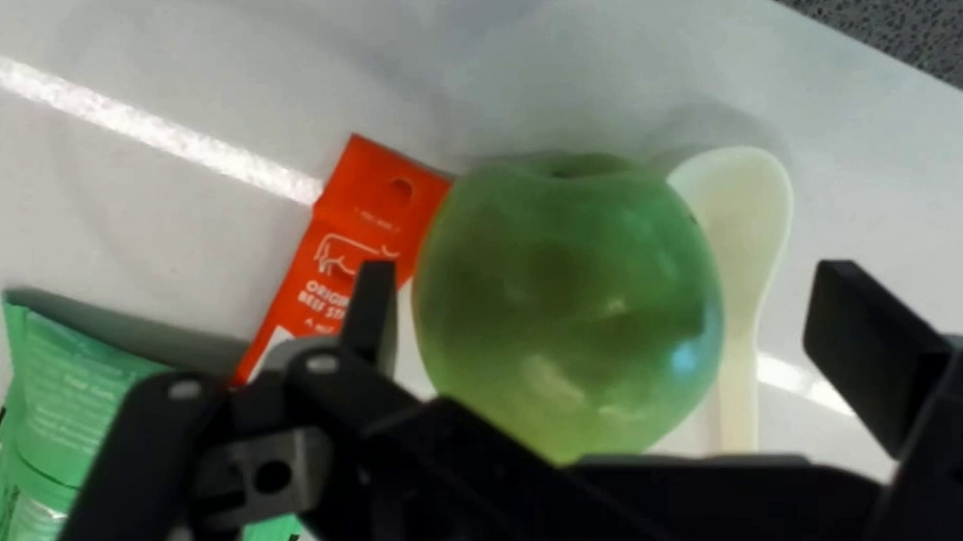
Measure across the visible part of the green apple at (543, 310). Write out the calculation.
Physical span ≈ 6.4 cm
Edges: (415, 325), (719, 291)
Span in pixels = sqrt((719 - 415)^2 + (325 - 291)^2) = 306 px
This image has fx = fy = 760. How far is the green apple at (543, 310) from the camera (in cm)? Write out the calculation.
Depth = focal length * physical span / span in pixels = 760 * 6.4 / 306 = 15.9 cm
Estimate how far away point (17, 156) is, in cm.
19.9
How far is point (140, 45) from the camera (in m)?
0.188
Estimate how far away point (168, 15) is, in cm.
18.5
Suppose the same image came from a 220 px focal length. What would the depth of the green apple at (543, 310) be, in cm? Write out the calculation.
Depth = focal length * physical span / span in pixels = 220 * 6.4 / 306 = 4.6 cm
